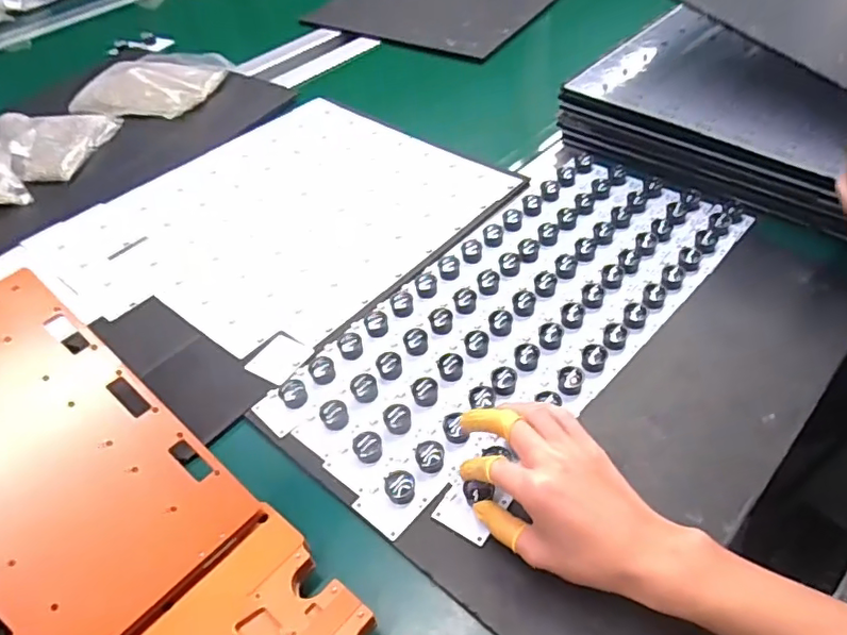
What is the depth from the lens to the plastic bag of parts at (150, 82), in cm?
85.1
